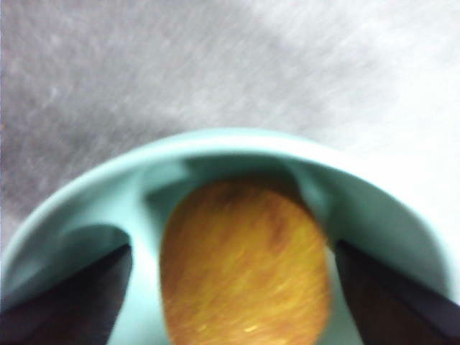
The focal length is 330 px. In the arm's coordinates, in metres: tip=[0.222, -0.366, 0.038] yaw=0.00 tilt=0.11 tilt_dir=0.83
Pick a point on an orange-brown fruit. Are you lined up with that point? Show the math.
Orange-brown fruit: pixel (244, 267)
Going straight down, the gripper lands at: (238, 251)
Gap right in the image: about 0.000 m
Gap up in the image: about 0.012 m (measured parallel to the ground, though from here the point appears below the landing spot)
Image right, in the arm's axes = (cos(yaw), sin(yaw)) = (cos(0.00), sin(0.00)) = (1.000, 0.000)
Image up, in the arm's axes = (-sin(yaw), cos(yaw)) = (0.000, 1.000)
Move = gap right * image right + gap up * image up = 0.000 * (1.000, 0.000) + 0.012 * (0.000, 1.000) = (0.000, 0.012) m
Target = tip + move = (0.222, -0.366) + (0.000, 0.012) = (0.222, -0.354) m
Distance to move = sqrt(0.000^2 + 0.012^2) = 0.012 m
Lined up (within 0.02 m)? 0.012 < 0.02, so yes
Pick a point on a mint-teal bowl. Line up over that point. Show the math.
Mint-teal bowl: pixel (216, 147)
Going straight down, the gripper lands at: (238, 251)
Gap right in the image: about -0.007 m
Gap up in the image: about 0.048 m
Image right, in the arm's axes = (cos(yaw), sin(yaw)) = (cos(0.00), sin(0.00)) = (1.000, 0.000)
Image up, in the arm's axes = (-sin(yaw), cos(yaw)) = (0.000, 1.000)
Move = gap right * image right + gap up * image up = -0.007 * (1.000, 0.000) + 0.048 * (0.000, 1.000) = (-0.007, 0.048) m
Target = tip + move = (0.222, -0.366) + (-0.007, 0.048) = (0.215, -0.318) m
Distance to move = sqrt((-0.007)^2 + 0.048^2) = 0.049 m
Lined up before moving (within 0.02 m)? 0.049 >= 0.02, so no
